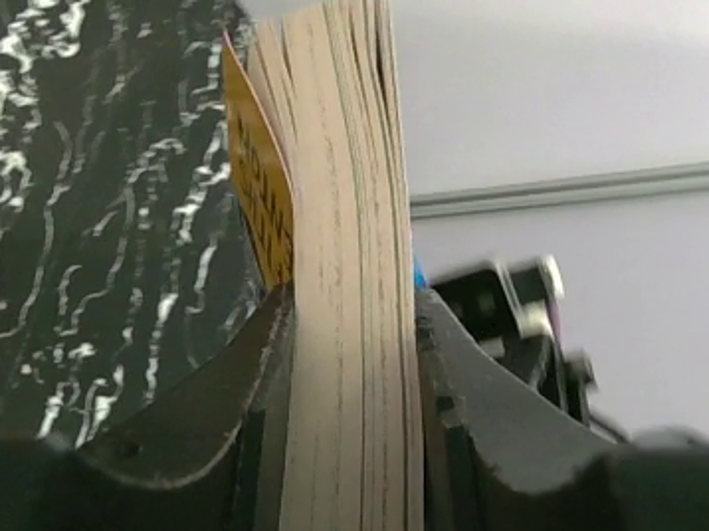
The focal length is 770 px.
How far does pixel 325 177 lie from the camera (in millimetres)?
138

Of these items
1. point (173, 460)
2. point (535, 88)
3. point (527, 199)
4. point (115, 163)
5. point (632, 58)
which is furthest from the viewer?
point (527, 199)

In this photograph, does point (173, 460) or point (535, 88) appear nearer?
point (173, 460)

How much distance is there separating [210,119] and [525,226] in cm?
48.2

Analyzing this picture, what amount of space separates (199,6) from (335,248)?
27.06 inches

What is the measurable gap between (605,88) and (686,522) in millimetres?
891

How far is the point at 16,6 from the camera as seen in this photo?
0.557m

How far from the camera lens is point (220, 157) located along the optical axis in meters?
0.772

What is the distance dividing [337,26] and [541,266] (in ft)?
0.880

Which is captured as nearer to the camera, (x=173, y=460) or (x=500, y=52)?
(x=173, y=460)

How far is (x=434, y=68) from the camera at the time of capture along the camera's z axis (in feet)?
2.849

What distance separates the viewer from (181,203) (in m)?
0.713

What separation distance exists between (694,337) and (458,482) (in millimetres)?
897

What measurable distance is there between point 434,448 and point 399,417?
21 mm

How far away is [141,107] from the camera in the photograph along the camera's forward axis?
2.208ft

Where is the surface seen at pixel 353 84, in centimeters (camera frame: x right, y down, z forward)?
(0.0, -3.3, 14.0)

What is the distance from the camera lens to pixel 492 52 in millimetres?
833

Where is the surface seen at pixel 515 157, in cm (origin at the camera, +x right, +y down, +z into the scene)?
(21.3, -14.3, 100.5)

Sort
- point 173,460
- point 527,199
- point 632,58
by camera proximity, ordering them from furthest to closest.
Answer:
point 527,199 → point 632,58 → point 173,460

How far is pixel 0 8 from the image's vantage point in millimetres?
544

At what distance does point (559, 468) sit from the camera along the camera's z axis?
0.236 feet

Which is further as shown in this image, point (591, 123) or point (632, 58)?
point (591, 123)

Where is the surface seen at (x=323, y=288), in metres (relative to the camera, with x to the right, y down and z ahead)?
(-0.005, 0.004, 0.135)
